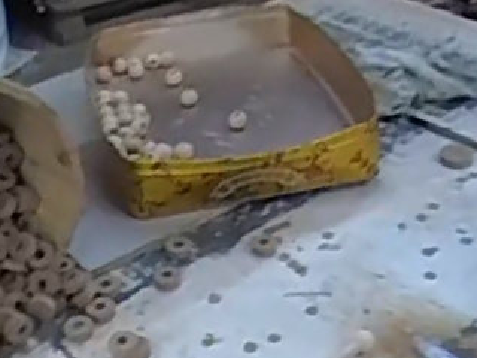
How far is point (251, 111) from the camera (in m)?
0.980
